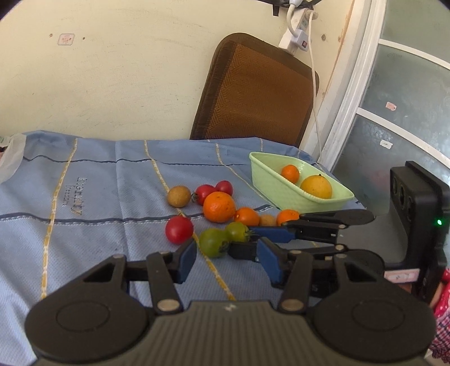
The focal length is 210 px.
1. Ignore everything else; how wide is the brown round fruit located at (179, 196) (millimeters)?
29 mm
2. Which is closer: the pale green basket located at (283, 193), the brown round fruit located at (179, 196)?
The brown round fruit
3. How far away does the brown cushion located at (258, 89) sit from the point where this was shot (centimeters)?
47.3 cm
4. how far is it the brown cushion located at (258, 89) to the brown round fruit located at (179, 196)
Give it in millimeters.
369 mm
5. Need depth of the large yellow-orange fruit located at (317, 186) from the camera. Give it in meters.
0.345 m
